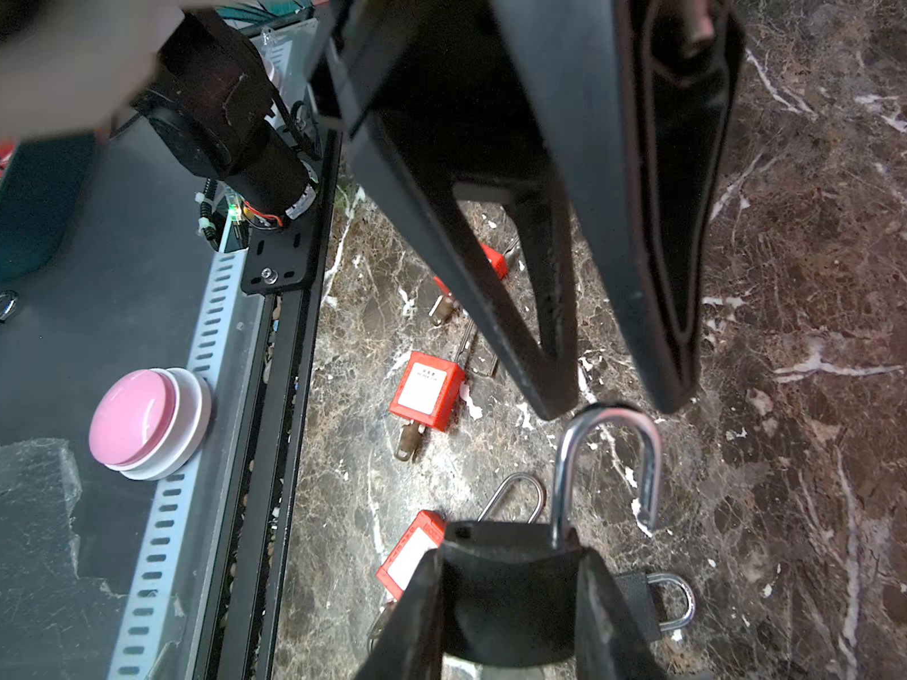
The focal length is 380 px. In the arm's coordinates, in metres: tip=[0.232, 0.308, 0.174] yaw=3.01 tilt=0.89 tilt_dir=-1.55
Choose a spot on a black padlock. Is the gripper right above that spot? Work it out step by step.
Black padlock: pixel (496, 547)
Going straight down, the gripper lands at: (501, 569)
Error right in the image ≈ 0.000 m
Error up in the image ≈ 0.005 m
Image right, in the arm's axes = (cos(yaw), sin(yaw)) = (cos(3.01), sin(3.01)) = (-0.991, 0.131)
Image up, in the arm's axes = (-sin(yaw), cos(yaw)) = (-0.131, -0.991)
Move = error right × image right + error up × image up = 0.000 × (-0.991, 0.131) + 0.005 × (-0.131, -0.991) = (-0.001, -0.005) m
Goal = tip + move = (0.232, 0.308) + (-0.001, -0.005) = (0.231, 0.303) m
Distance to move = √((-0.001)² + (-0.005)²) = 0.005 m
Lined up (within 0.02 m)? 0.005 < 0.02, so yes
